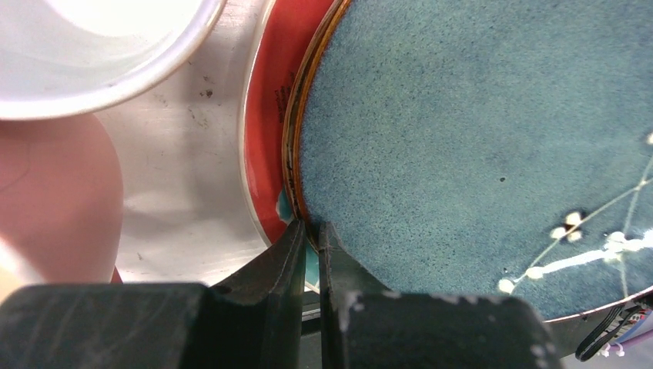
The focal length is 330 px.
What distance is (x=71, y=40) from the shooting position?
111mm

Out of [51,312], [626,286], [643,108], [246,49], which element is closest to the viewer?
[51,312]

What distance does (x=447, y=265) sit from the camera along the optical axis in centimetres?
18.7

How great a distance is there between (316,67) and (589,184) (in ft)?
0.57

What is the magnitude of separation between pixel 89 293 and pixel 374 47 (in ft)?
0.41

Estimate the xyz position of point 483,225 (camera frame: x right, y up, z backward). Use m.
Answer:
(0.089, -0.021, -0.187)

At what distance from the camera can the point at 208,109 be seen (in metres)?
0.14

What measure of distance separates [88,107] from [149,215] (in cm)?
11.0

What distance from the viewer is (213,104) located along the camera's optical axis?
14.2 cm

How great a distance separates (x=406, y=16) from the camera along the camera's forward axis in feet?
0.42

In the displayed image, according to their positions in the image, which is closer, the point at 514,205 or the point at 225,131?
the point at 225,131

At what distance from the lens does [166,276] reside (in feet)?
0.55

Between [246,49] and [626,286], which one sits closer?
[246,49]

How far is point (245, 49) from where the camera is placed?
5.42 inches

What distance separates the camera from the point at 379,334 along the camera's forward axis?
30 mm

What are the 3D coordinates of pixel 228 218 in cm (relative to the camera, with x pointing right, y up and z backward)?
(-4.8, -1.5, -16.6)

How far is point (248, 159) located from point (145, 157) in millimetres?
50
